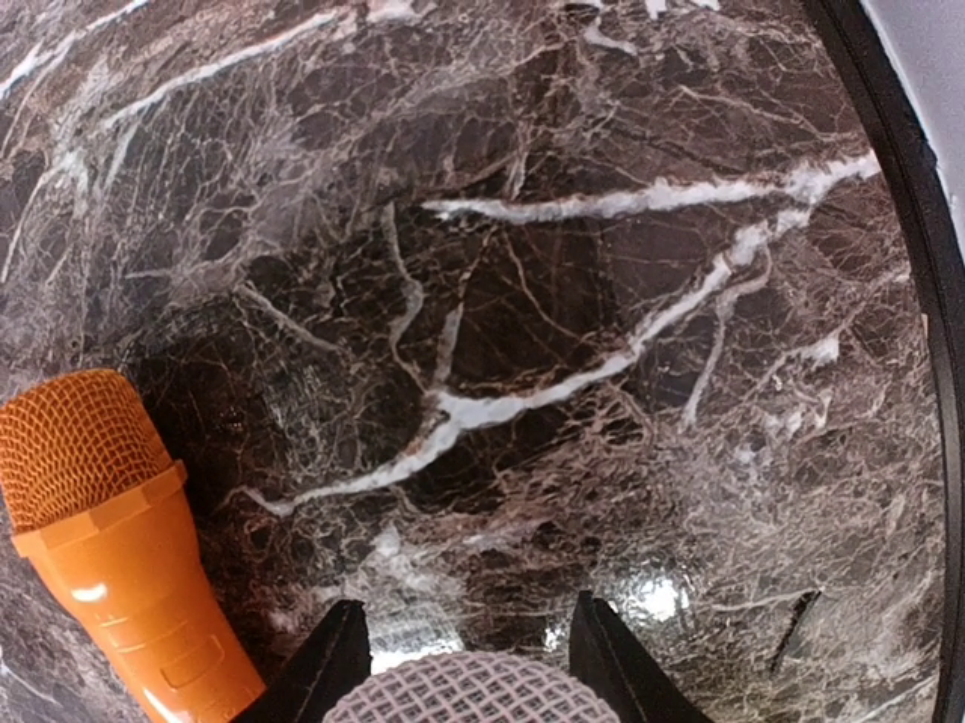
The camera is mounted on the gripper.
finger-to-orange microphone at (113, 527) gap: 8 cm.
